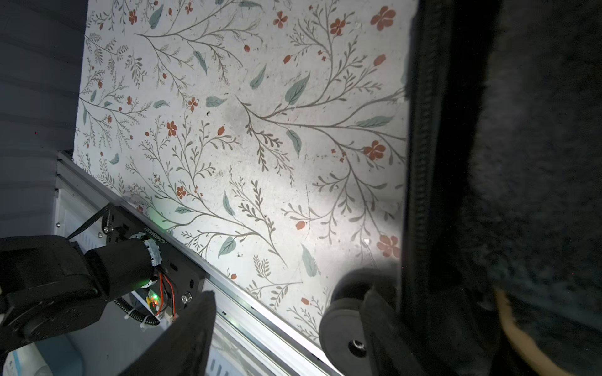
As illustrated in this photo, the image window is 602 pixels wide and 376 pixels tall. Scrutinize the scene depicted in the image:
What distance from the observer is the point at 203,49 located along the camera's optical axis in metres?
0.242

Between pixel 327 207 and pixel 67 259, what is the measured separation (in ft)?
0.832

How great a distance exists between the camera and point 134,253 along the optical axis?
10.32 inches

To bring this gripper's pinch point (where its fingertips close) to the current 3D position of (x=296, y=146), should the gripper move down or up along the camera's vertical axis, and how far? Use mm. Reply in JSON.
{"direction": "up", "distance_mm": 84}

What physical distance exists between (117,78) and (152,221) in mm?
206

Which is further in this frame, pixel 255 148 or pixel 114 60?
pixel 114 60

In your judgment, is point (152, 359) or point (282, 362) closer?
point (152, 359)

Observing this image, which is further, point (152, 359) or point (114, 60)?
point (114, 60)

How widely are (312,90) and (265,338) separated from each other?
24.5 cm

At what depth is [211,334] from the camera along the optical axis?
8.2cm

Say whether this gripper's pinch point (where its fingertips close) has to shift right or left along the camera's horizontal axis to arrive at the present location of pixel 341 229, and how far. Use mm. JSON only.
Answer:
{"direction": "right", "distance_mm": 46}

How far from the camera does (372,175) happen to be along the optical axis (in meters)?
0.175

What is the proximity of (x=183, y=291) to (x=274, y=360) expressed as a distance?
136mm

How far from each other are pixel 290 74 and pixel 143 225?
28.3cm

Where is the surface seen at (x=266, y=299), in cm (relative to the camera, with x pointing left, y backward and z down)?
(2.6, -22.6, 11.7)

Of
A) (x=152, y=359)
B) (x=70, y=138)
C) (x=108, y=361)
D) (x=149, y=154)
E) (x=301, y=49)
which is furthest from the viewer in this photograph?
(x=70, y=138)

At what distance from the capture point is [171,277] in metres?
0.276

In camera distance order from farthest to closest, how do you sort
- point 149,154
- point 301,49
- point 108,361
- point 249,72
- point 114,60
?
1. point 108,361
2. point 114,60
3. point 149,154
4. point 249,72
5. point 301,49

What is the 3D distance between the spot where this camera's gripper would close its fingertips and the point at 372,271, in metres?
0.112

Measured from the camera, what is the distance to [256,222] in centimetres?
22.6

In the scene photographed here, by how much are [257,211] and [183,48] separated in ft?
0.677

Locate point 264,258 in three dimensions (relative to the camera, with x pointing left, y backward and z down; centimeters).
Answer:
(2.7, -22.4, 7.4)

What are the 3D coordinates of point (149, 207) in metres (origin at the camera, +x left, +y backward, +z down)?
(0.201, -0.301, 0.033)

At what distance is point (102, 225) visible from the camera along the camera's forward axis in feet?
1.085

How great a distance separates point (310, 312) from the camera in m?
0.206

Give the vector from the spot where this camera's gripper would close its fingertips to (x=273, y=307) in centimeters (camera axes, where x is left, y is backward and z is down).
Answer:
(1.7, -12.9, 7.3)

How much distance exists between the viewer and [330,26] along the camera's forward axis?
18.2cm
